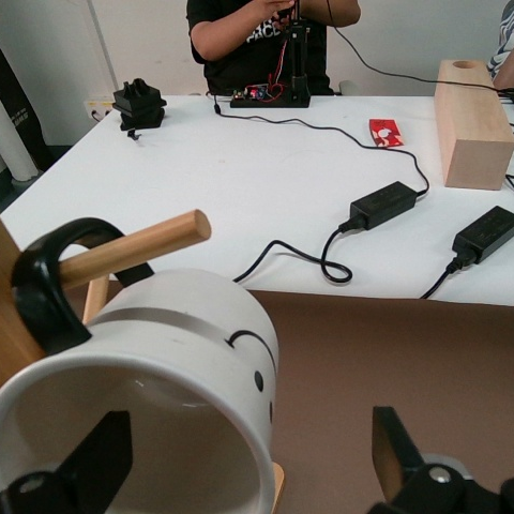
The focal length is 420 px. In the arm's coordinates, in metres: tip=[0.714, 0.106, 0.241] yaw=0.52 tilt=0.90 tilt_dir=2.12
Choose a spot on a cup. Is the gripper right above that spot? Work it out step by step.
Cup: at (180, 353)
Where the gripper would land: (253, 418)
Gap right in the image: about -0.019 m
Gap up in the image: about -0.001 m
Image right, in the arm's axes = (cos(yaw), sin(yaw)) = (cos(0.52), sin(0.52)) = (0.868, 0.497)
Image up, in the arm's axes = (-sin(yaw), cos(yaw)) = (-0.497, 0.868)
Move = gap right * image right + gap up * image up = -0.019 * (0.868, 0.497) + (-0.001) * (-0.497, 0.868) = (-0.016, -0.010) m
New position = tip + move = (0.714, 0.106) + (-0.016, -0.010) = (0.698, 0.096) m
Distance to move = sqrt((-0.016)^2 + (-0.010)^2) = 0.019 m
Lined up (within 0.02 m)? 0.019 < 0.02, so yes
